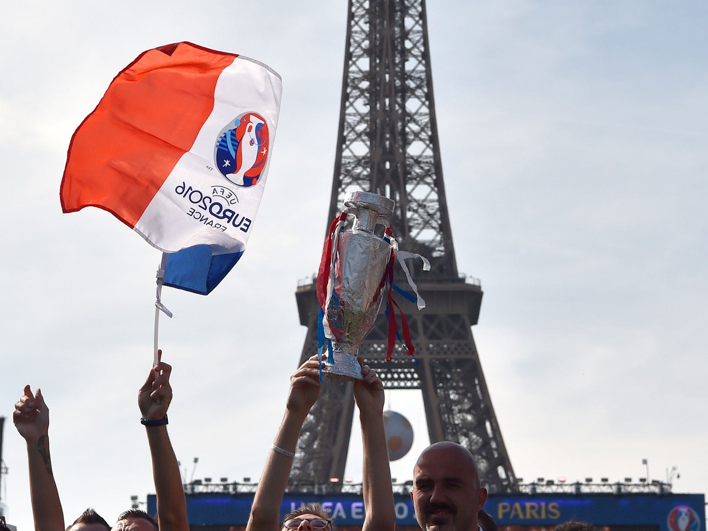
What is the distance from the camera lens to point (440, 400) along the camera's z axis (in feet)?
152

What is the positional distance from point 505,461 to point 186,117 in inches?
1529

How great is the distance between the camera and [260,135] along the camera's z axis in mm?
7271

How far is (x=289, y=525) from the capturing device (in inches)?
223

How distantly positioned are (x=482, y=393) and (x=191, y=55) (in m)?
38.8

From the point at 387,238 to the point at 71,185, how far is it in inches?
80.1

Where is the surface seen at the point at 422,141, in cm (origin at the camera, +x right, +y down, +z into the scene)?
(264, -482, 4736)

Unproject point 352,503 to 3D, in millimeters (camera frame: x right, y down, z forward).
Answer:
(-35, 7575, 38666)

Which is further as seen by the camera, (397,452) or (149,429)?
(397,452)

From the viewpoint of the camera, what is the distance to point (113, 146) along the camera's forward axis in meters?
7.08

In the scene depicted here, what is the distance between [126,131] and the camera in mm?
7152

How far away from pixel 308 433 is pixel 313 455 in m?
0.84

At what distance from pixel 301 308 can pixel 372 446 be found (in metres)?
41.2

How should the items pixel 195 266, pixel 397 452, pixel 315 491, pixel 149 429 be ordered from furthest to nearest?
pixel 315 491 > pixel 397 452 > pixel 195 266 > pixel 149 429

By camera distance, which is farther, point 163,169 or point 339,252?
point 163,169

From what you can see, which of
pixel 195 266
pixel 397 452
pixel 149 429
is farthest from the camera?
pixel 397 452

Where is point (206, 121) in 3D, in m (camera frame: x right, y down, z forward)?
(-0.87, -0.85, 7.23)

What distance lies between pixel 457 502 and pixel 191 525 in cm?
3640

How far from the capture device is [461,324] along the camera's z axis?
46323mm

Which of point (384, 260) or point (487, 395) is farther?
point (487, 395)

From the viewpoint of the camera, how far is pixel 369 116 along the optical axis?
4795 cm

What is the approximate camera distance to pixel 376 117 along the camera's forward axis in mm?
47735

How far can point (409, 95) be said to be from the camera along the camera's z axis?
47.6 metres
